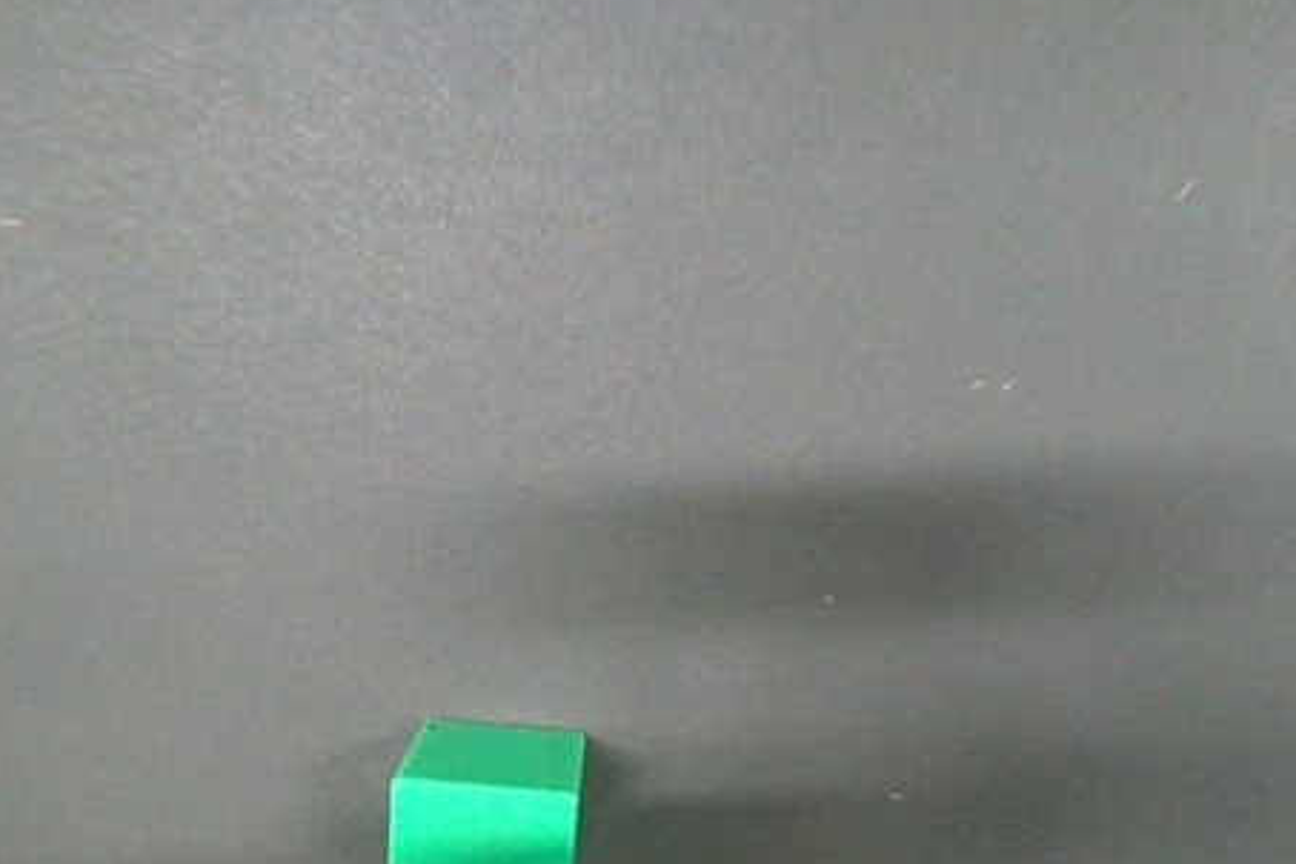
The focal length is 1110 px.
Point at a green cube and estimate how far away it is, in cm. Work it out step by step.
Pixel: (484, 793)
Edge pixels: (389, 831), (574, 847)
Size in the image = sqrt((574 - 389)^2 + (847 - 831)^2) = 186 px
Actual size: about 3.5 cm
Distance from the camera = focal length * actual size / size in the image = 1110 * 3.5 / 186 = 20.9 cm
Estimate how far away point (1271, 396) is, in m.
0.220
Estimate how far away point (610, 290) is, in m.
0.218
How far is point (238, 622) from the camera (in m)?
0.233
